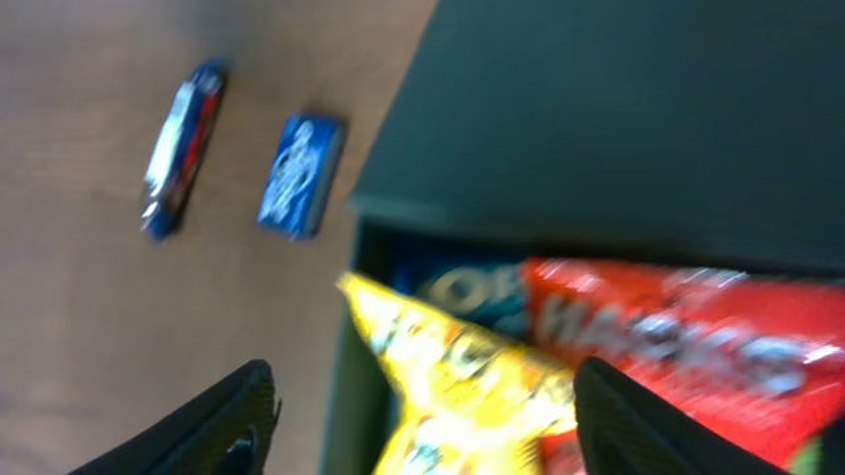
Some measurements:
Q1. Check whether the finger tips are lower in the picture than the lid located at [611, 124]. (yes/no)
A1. Yes.

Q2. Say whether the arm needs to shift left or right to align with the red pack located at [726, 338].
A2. right

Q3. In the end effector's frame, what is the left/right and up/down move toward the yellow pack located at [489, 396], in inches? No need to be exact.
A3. right: 1; down: 2

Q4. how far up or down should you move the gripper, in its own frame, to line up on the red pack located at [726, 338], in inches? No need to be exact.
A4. down: 1

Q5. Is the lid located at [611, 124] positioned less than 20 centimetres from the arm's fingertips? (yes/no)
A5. Yes.

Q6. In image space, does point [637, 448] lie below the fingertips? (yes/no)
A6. Yes.

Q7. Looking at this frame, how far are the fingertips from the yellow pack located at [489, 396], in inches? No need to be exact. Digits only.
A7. 3

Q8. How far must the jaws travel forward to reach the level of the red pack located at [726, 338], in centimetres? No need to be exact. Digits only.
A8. 5

